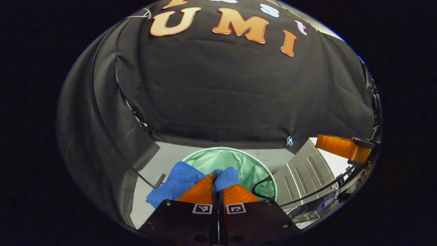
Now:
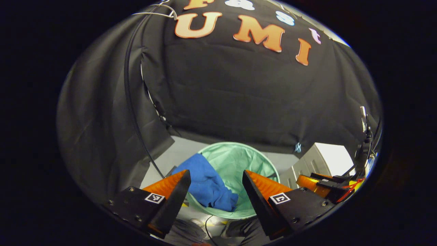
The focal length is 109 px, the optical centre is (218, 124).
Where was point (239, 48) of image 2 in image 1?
[219, 42]
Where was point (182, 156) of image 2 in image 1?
[170, 163]
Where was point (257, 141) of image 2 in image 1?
[246, 139]
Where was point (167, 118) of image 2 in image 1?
[149, 123]
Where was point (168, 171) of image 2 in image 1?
[157, 180]
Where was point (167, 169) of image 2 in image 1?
[156, 178]
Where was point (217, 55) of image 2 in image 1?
[195, 51]
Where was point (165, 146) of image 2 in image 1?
[151, 153]
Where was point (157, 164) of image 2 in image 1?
[143, 174]
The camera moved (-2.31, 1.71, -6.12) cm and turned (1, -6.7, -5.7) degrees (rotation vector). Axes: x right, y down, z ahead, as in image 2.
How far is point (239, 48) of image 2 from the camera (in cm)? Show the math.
Match in image 1: (219, 42)
Lens distortion: too large to triangulate
Depth by eye ≈ 53.0 cm
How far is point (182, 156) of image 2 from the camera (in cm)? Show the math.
Match in image 1: (170, 163)
Lens distortion: too large to triangulate
Depth by eye ≈ 86.7 cm
